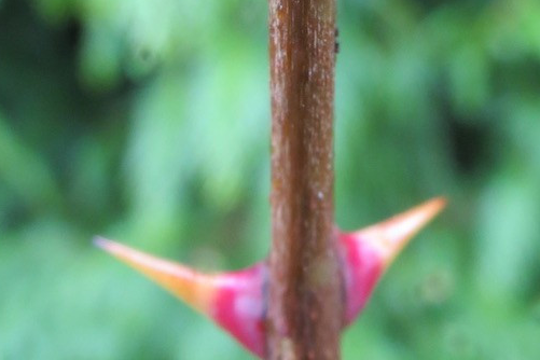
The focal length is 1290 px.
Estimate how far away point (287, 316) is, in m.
0.079
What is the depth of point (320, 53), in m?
0.071
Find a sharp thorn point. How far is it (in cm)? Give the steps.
Location: (208, 293)
Edge pixels: (94, 237), (264, 321)
Size in the image = sqrt((264 - 94)^2 + (321 - 237)^2) = 190 px
True size: about 1.2 cm
Distance from the camera = focal length * true size / size in the image = 1290 * 1.2 / 190 = 8.1 cm
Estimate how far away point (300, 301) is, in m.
0.078
